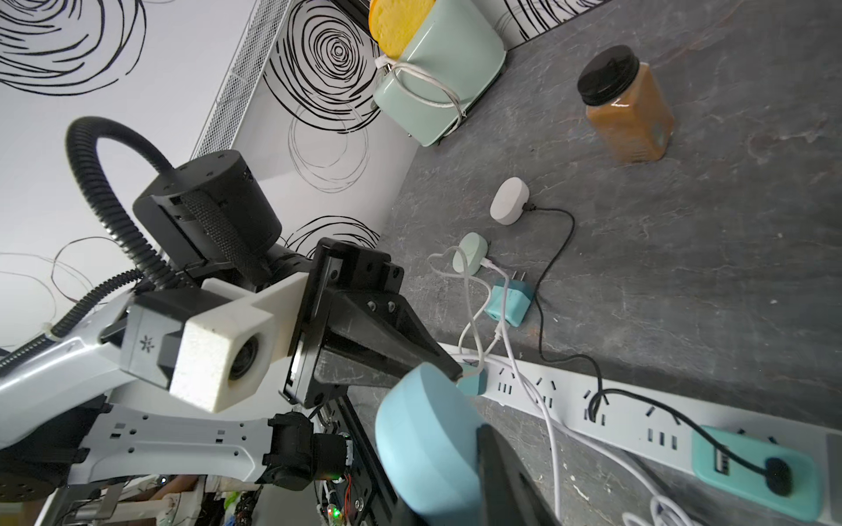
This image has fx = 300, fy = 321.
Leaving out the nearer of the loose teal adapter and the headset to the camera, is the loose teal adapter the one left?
Yes.
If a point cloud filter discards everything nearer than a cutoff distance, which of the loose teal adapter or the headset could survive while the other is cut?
The loose teal adapter.
